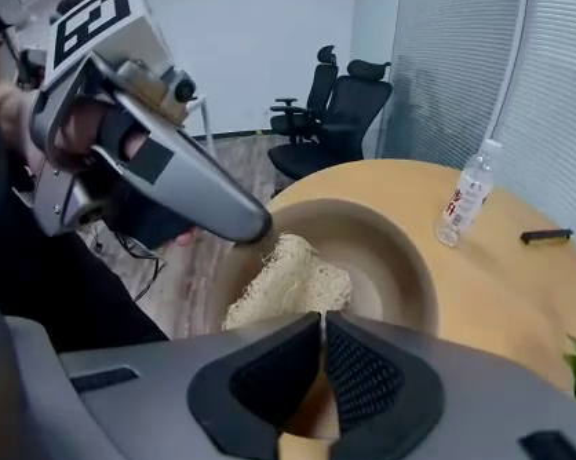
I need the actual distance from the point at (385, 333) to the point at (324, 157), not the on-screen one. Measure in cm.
The distance of the point at (385, 333) from the point at (324, 157) is about 132.3cm.
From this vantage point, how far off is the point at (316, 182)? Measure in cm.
Measured from the camera, the point at (316, 182) is 55.9cm away.
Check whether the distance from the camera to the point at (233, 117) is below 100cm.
nope
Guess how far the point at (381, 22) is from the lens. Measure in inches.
From the viewpoint of this photo, the point at (381, 22) is 47.4in away.
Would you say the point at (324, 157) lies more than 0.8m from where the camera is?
yep
